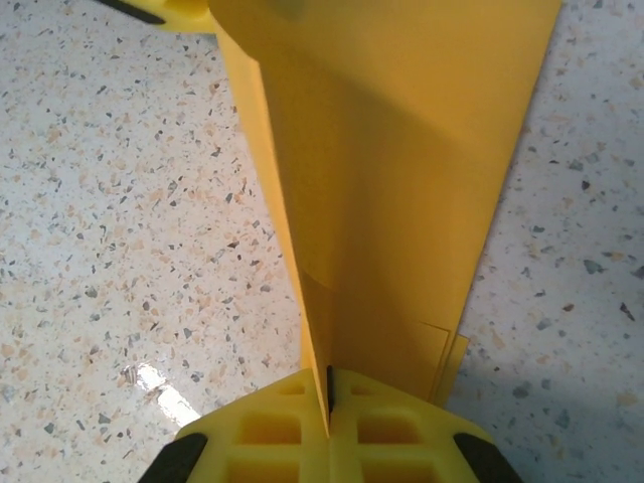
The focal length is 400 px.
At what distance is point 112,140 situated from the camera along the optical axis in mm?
138

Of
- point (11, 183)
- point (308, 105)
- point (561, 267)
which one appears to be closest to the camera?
point (561, 267)

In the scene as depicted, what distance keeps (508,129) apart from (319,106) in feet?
0.174

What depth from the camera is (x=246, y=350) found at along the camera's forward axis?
10.7 centimetres

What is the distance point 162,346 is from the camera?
0.112 m

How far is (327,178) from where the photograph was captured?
0.362 ft

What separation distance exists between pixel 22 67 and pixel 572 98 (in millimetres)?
200

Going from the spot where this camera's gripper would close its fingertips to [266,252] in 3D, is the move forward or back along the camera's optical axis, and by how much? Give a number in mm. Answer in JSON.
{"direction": "forward", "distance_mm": 21}

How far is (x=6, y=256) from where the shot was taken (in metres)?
0.134

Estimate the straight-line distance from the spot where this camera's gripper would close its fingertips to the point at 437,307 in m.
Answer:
0.033

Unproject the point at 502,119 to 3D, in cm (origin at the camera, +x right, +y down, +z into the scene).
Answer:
(4.8, -3.4, 10.6)

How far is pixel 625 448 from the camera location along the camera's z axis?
0.083m

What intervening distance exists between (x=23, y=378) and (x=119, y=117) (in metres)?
0.091

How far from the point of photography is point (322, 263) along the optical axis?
0.342ft

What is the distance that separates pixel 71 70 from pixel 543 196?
0.567 ft

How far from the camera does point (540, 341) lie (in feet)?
0.302

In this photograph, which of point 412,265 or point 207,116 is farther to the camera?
point 207,116

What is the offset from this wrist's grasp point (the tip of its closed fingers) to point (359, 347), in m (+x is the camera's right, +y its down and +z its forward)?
(0.008, -0.009, 0.006)

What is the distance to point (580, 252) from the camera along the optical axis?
95 mm

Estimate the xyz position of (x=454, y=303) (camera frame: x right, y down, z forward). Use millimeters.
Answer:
(32, 14, 97)

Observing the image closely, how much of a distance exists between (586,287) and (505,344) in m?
0.024

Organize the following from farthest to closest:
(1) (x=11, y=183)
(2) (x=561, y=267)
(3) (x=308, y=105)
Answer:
(1) (x=11, y=183) → (3) (x=308, y=105) → (2) (x=561, y=267)

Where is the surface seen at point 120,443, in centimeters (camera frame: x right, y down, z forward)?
(-5.6, 5.4, 10.7)

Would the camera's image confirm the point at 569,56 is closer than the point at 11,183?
Yes

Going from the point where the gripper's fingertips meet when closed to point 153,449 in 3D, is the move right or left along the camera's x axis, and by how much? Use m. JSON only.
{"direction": "left", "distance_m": 0.047}

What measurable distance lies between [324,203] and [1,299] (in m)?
0.113

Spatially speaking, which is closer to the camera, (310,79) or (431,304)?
(431,304)
